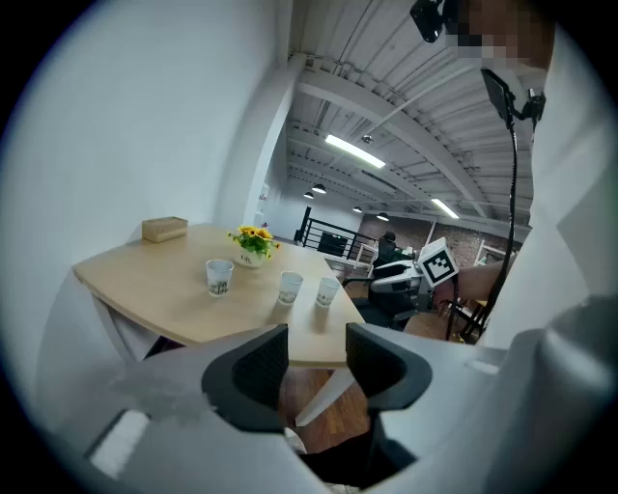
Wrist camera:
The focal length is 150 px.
camera range to the spot at column 346, row 210: 15.8 feet
depth to the spot at column 356, row 313: 1.6 feet
camera-to-spot at column 360, row 123 distance: 6.5 feet
farther target (the spot at column 351, row 291, the spot at column 252, row 179): The spot at column 351, row 291
